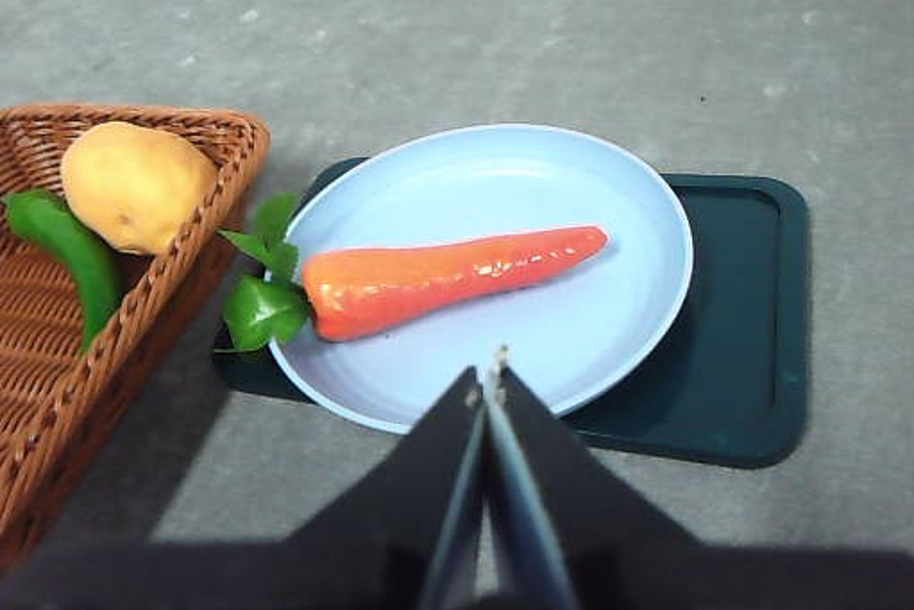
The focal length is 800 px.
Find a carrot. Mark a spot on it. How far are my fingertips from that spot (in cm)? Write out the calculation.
Where the fingertips would meet: pixel (492, 425), depth ≈ 12.3 cm
Carrot: pixel (446, 278), depth ≈ 35.7 cm
Ahead = object depth − fingertip depth = 35.7 − 12.3 = 23.4 cm
Right of the fingertips ≈ -1.9 cm
Down from the fingertips ≈ -0.9 cm
Straight-line distance = √(ahead² + right² + down²) = √(23.4² + (-1.9)² + (-0.9)²) = 23.5 cm
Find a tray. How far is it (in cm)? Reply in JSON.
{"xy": [741, 344], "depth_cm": 34.4}
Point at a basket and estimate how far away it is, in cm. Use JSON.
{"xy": [8, 398], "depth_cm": 38.0}
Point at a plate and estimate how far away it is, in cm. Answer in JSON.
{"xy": [616, 217], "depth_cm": 39.8}
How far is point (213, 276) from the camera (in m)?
0.411
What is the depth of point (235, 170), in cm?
39.4
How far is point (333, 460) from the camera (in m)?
0.340
